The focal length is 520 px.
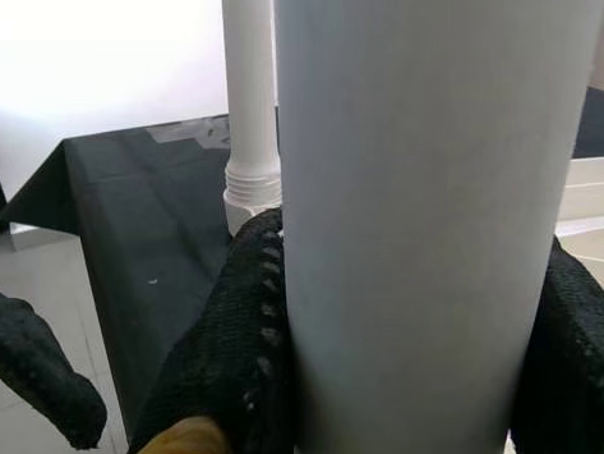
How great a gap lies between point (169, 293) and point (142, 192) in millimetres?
171

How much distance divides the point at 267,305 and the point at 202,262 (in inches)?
12.89

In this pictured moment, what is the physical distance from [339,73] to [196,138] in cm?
59.3

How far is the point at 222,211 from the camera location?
453 mm

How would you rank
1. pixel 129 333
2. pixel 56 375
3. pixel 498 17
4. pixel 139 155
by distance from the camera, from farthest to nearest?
pixel 139 155
pixel 129 333
pixel 56 375
pixel 498 17

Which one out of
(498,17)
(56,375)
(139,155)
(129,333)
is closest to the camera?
(498,17)

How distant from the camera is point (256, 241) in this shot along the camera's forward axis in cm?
7.4

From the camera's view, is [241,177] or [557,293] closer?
[557,293]

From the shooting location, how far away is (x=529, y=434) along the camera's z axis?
0.065m

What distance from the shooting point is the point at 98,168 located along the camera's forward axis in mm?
557

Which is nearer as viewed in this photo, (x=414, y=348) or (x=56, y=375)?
(x=414, y=348)

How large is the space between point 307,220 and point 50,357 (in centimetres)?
15.2

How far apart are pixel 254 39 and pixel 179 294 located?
184 mm

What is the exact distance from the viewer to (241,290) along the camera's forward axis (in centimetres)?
6.6

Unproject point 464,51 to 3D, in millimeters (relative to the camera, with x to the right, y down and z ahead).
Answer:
(16, -17, 49)

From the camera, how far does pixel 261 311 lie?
2.48 inches

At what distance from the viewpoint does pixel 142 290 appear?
35.6cm

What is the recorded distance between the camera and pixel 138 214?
1.491 ft

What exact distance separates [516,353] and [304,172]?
0.112 ft

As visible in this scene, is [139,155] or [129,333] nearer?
[129,333]

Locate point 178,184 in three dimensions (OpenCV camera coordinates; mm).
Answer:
(-118, -40, 506)

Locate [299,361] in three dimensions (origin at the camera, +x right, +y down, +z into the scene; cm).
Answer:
(0.0, 1.7, 6.5)

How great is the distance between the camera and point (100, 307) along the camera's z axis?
0.352m
